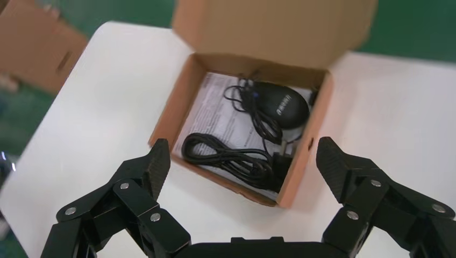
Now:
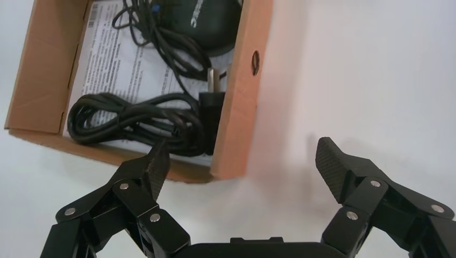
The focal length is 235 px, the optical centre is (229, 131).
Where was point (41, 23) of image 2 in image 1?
[182, 77]
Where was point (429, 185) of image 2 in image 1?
[395, 244]
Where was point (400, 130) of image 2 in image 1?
hidden
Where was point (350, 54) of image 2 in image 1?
[367, 154]
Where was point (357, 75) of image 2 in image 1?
hidden
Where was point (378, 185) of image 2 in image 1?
on the gripper
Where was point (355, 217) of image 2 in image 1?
on the gripper
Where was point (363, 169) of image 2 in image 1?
on the gripper
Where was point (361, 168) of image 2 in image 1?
on the gripper
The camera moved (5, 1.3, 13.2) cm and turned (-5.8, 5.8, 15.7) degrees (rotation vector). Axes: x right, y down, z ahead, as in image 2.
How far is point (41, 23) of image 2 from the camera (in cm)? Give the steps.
Match in image 1: (182, 77)
Lens distortion: small
Without the rotation = (182, 77) rotated by (5.8, -5.8, -15.7) degrees = (138, 69)
Parallax in x = 138 - 41 = 97 px
Pixels from centre = 138 - 229 = -91 px
Depth = (focal length * move right - pixels from centre * move ahead) / parallax = (235 * 5 - (-91) * 13.2) / 97 = (1175 - (-1201.2)) / 97 = 2376.2 / 97 = 24.5 cm
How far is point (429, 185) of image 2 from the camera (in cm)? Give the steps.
Match in image 1: (395, 244)
Lens distortion: small
Without the rotation = (395, 244) rotated by (5.8, -5.8, -15.7) degrees = (376, 169)
Parallax in x = 376 - 429 = -53 px
Pixels from centre = 376 - 229 = 147 px
Depth = (focal length * move right - pixels from centre * move ahead) / parallax = (235 * 5 - 147 * 13.2) / (-53) = (1175 - 1940.4) / (-53) = -765.4 / (-53) = 14.4 cm
